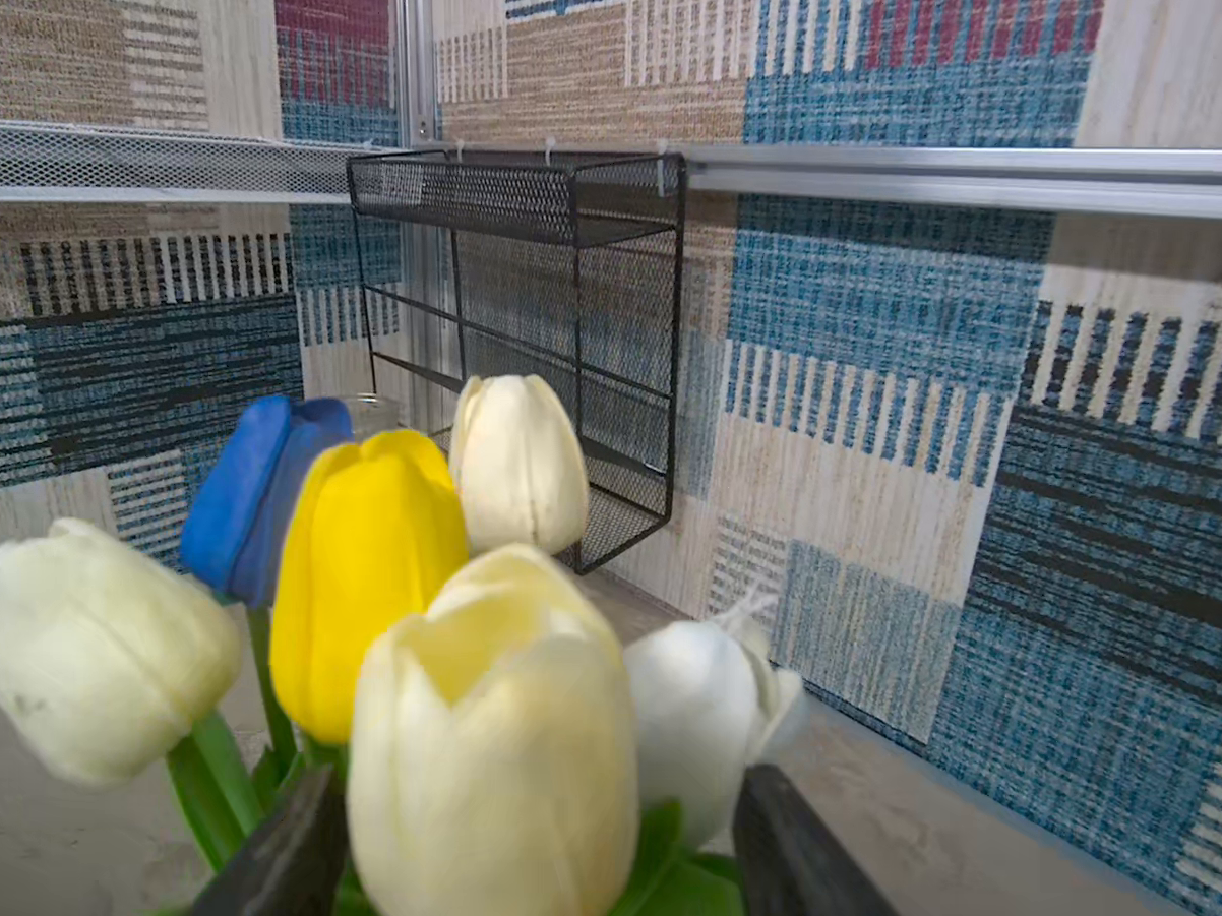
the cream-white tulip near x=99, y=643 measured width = 4.1 cm
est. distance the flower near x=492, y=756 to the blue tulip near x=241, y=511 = 9.2 cm
